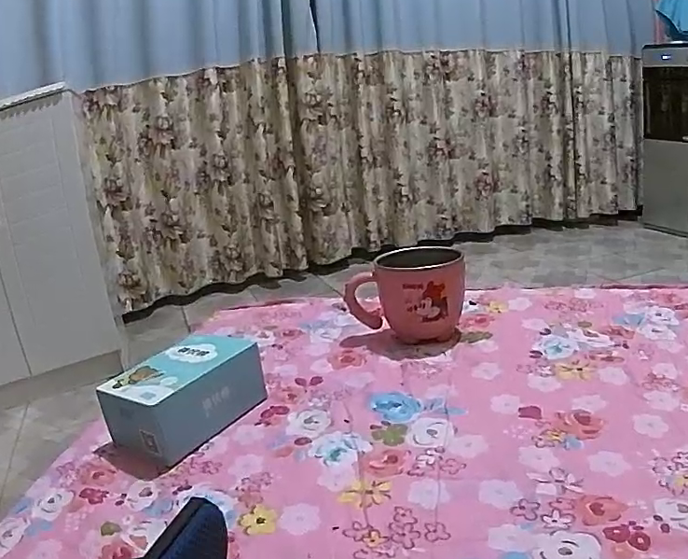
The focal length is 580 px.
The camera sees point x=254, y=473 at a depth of 33 centimeters.
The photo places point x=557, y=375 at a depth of 40 centimeters.
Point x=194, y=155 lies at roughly 229 centimeters from the camera.
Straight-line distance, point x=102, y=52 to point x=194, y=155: 59 centimeters.
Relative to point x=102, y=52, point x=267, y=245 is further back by 44 centimeters.
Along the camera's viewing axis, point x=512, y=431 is 34 centimeters out.
